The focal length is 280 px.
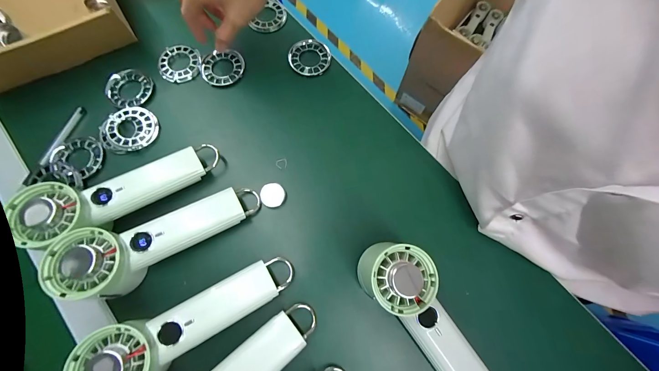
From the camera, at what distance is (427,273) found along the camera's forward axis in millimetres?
267

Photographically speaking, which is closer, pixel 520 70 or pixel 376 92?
pixel 520 70

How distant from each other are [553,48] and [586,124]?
54 mm

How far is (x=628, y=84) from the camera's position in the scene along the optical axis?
15.3 cm

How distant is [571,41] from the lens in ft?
0.557

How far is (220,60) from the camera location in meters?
0.391

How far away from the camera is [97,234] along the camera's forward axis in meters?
0.265

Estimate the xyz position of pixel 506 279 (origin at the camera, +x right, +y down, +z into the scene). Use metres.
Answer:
(0.217, 0.115, 0.342)

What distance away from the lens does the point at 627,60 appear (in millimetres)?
149

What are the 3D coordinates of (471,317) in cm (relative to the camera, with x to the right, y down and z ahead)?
(17.3, 16.2, 34.2)

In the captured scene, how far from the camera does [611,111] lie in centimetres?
16.5

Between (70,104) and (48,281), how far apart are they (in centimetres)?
27.6

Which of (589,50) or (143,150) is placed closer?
(589,50)

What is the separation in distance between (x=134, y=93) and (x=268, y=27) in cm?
20.5

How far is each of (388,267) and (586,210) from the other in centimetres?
16.5

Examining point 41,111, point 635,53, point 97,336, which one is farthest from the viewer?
point 41,111

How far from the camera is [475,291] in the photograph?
33.8 cm

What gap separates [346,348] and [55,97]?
0.507m

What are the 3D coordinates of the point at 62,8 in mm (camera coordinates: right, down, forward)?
(-373, -247, 390)

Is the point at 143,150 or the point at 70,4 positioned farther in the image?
the point at 70,4

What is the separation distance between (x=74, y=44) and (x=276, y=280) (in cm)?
38.2

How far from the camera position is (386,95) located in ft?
3.983

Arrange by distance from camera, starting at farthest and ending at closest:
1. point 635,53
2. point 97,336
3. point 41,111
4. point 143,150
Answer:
point 41,111 > point 143,150 > point 97,336 > point 635,53
